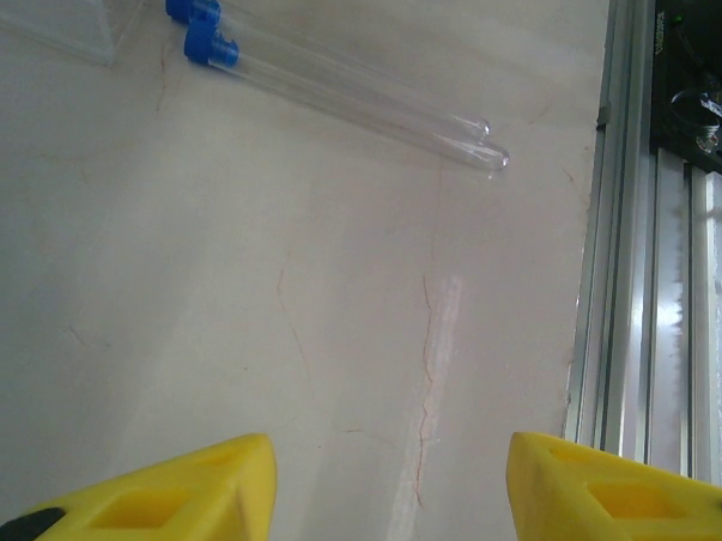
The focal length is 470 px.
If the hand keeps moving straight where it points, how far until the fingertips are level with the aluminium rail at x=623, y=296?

15.9 cm

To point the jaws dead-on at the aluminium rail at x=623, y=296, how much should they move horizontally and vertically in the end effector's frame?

12.8 cm to the right, then 4.5 cm down

